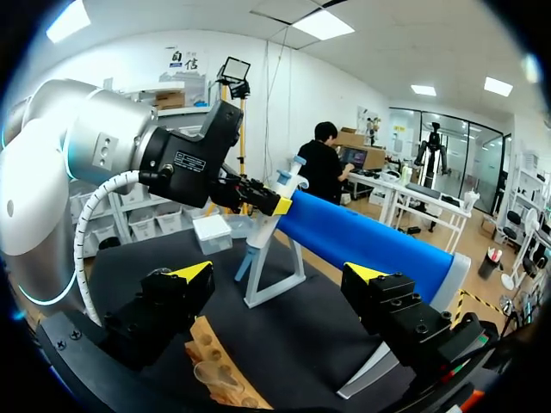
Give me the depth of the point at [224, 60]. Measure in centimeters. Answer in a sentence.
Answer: In this image, the depth of the point at [224, 60] is roughly 177 centimetres.
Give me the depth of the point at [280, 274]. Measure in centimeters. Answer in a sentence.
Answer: In this image, the depth of the point at [280, 274] is roughly 45 centimetres.
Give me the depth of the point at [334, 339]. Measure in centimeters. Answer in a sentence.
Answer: In this image, the depth of the point at [334, 339] is roughly 27 centimetres.
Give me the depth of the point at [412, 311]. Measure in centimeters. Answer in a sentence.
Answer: In this image, the depth of the point at [412, 311] is roughly 5 centimetres.
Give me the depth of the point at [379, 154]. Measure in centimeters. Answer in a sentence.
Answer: In this image, the depth of the point at [379, 154] is roughly 300 centimetres.
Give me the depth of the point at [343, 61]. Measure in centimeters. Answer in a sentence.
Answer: In this image, the depth of the point at [343, 61] is roughly 252 centimetres.
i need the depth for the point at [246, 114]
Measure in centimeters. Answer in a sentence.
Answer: As far as I can tell, the point at [246, 114] is 224 centimetres from the camera.
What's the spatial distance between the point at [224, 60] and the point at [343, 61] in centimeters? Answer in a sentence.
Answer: The Euclidean distance from the point at [224, 60] to the point at [343, 61] measures 221 centimetres.
